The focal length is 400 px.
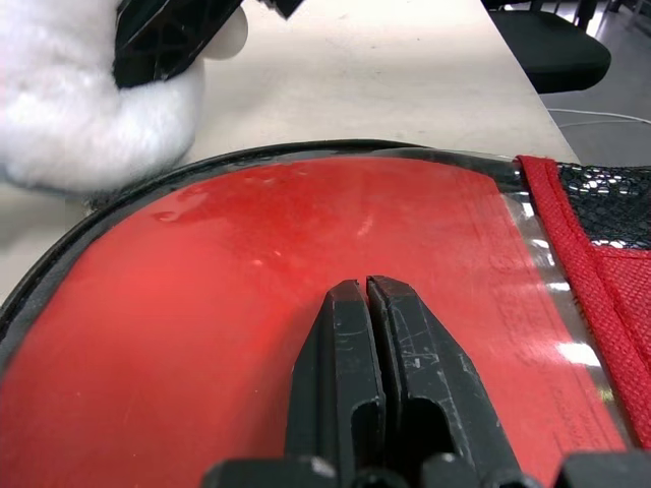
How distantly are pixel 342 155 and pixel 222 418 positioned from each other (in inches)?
3.97

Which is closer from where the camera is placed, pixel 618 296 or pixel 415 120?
pixel 618 296

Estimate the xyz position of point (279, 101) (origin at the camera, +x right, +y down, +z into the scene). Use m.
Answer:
(-0.024, -0.079, 0.212)

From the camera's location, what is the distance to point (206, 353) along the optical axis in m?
0.103

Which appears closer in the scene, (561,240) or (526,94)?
(561,240)

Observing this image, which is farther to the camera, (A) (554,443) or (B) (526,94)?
(B) (526,94)

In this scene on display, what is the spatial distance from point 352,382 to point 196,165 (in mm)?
112

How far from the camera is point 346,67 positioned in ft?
0.784

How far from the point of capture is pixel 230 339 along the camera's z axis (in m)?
0.105

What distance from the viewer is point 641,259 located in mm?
117

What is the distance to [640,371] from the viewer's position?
9.5cm

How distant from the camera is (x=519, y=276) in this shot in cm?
11.5

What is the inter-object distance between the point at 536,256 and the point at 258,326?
8.4 centimetres

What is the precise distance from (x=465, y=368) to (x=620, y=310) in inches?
2.90

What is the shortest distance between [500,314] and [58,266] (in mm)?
131

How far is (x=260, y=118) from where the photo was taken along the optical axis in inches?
7.83

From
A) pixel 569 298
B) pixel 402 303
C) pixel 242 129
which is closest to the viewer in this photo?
pixel 402 303

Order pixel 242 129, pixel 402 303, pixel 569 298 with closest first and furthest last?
pixel 402 303 < pixel 569 298 < pixel 242 129

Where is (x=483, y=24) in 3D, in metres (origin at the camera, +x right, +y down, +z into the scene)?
(0.117, -0.165, 0.287)

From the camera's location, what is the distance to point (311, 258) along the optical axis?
0.121 m

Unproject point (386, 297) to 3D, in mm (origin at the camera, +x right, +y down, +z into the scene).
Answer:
(13, 10, 82)

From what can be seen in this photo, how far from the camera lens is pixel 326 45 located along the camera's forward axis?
260mm

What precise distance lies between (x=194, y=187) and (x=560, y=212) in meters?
0.122
